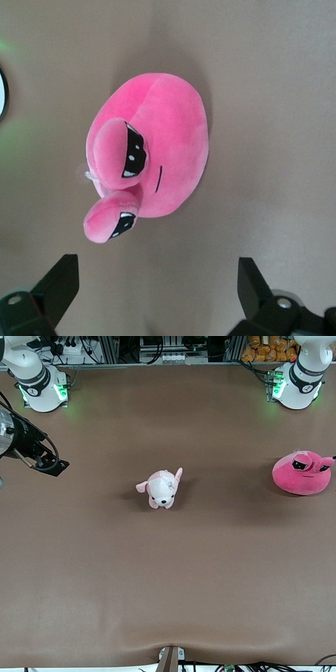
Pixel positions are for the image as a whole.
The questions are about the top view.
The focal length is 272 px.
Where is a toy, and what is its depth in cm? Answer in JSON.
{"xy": [152, 154], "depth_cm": 27.0}
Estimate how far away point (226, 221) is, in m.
0.40
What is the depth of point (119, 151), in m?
0.23
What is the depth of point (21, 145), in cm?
50.1
